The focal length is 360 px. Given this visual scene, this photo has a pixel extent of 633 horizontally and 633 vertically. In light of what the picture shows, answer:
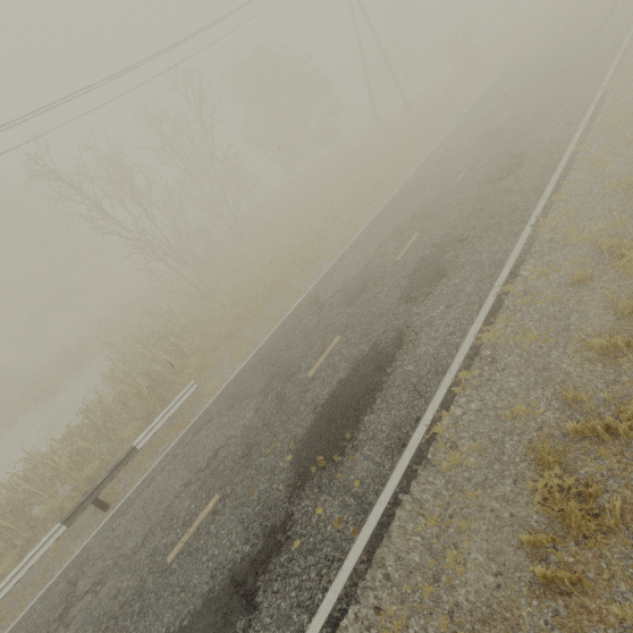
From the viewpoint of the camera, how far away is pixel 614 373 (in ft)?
19.6

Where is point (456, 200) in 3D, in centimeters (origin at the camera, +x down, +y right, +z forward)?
(-416, 498, 1318)

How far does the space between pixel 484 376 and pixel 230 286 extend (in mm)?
15111

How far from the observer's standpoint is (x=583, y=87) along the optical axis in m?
15.0

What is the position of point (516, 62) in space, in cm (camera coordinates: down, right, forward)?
(-1638, 1288, 2400)

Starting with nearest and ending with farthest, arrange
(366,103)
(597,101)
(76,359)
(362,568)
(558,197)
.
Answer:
(362,568) → (558,197) → (597,101) → (76,359) → (366,103)

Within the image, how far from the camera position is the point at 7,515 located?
1119 centimetres

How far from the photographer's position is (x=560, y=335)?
7.04 meters

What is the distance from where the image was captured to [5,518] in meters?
11.3

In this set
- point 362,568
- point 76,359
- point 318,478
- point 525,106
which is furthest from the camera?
point 76,359

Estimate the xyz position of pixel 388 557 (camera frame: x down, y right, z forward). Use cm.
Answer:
(369, 109, 557)

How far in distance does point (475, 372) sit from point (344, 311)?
486 centimetres

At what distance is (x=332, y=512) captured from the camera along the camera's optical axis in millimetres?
6422

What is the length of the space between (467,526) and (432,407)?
216 centimetres

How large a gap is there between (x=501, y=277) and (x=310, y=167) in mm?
31324

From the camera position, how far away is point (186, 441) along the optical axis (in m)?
10.6

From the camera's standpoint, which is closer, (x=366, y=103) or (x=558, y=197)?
(x=558, y=197)

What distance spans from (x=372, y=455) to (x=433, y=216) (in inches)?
368

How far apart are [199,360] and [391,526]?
10.2m

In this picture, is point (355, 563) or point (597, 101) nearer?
point (355, 563)

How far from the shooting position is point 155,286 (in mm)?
32484

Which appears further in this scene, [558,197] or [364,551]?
[558,197]
